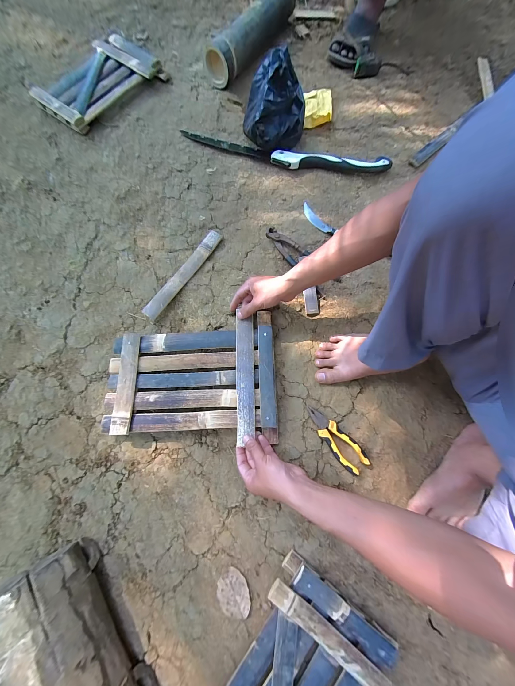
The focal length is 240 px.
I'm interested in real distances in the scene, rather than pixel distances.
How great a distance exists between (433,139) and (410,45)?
49.8 cm

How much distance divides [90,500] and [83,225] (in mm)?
661

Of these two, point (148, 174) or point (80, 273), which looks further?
point (148, 174)

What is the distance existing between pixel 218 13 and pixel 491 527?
1708 mm

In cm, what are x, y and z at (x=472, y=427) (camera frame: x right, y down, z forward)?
(43.9, 17.3, 48.1)

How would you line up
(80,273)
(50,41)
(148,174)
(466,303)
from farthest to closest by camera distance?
(50,41)
(148,174)
(80,273)
(466,303)

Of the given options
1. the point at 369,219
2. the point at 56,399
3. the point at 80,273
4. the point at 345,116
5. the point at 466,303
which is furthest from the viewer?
the point at 345,116

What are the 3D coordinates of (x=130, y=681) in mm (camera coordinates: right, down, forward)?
(-204, 548, 380)

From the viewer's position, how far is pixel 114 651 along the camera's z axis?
386 millimetres

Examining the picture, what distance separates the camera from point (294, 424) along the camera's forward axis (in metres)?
0.490

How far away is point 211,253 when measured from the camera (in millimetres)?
602

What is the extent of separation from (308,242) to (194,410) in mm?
491

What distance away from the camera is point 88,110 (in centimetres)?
70.4

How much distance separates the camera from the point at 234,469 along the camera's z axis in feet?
1.599

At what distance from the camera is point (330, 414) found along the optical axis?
49.8 cm

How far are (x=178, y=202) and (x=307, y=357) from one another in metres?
0.537

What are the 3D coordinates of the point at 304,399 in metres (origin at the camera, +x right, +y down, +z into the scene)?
(0.101, 0.122, 0.506)

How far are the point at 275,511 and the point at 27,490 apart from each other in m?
0.507

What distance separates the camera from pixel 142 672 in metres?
0.402

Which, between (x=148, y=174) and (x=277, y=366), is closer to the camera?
(x=277, y=366)

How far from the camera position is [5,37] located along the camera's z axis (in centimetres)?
86.7

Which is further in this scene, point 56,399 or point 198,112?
point 198,112

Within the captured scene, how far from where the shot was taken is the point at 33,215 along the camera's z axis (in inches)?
25.12
